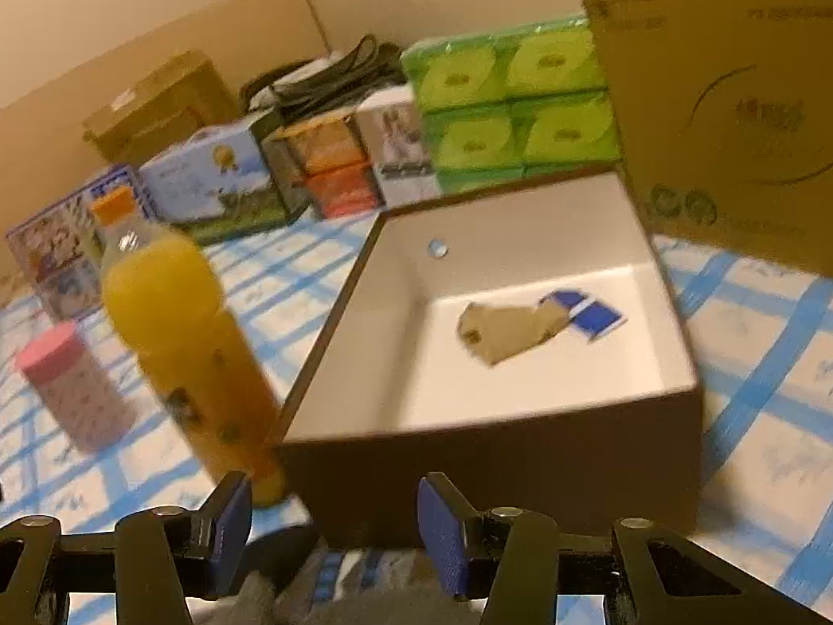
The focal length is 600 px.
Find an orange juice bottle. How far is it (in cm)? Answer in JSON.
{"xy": [161, 293], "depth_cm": 40.0}
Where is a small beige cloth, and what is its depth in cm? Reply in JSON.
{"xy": [493, 333], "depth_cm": 52.7}
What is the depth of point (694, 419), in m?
0.253
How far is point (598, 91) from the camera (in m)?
0.566
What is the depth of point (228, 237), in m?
1.125
